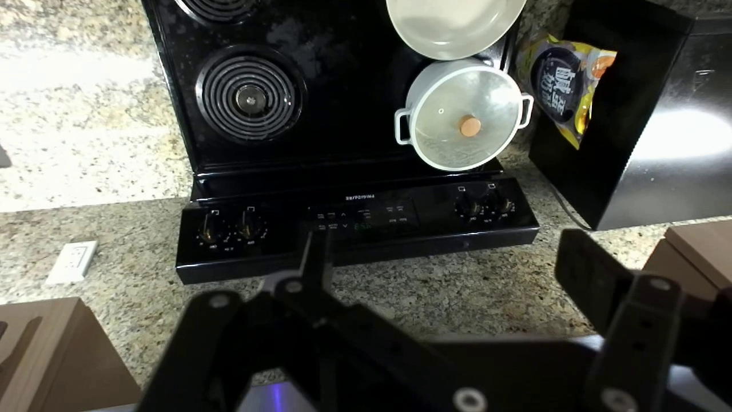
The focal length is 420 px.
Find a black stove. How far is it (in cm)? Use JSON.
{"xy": [290, 70], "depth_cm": 85.3}
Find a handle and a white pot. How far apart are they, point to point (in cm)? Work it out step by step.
Handle: pixel (527, 98), depth ≈ 89.3 cm
White pot: pixel (461, 90), depth ≈ 86.0 cm
Offset across the image ≈ 14.8 cm
Depth offset = 89.3 − 86.0 = 3.3 cm
Total distance = √(offset across the image² + depth offset²) = √(14.8² + 3.3²) = 15.2 cm
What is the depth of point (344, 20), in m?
0.812
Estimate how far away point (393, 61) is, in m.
0.877
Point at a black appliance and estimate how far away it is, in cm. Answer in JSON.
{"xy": [647, 173], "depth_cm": 86.4}
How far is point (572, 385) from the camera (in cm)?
8.3
